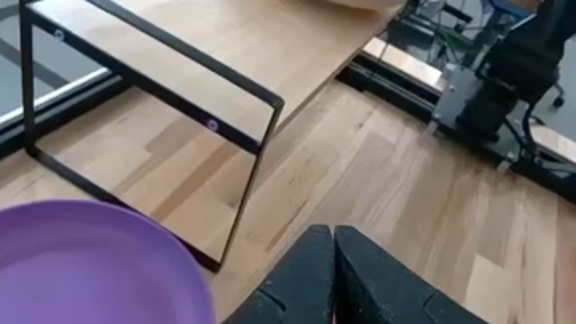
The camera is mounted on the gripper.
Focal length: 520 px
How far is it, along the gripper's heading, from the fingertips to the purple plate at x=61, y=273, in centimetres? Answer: 22.6
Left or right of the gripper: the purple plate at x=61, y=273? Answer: left
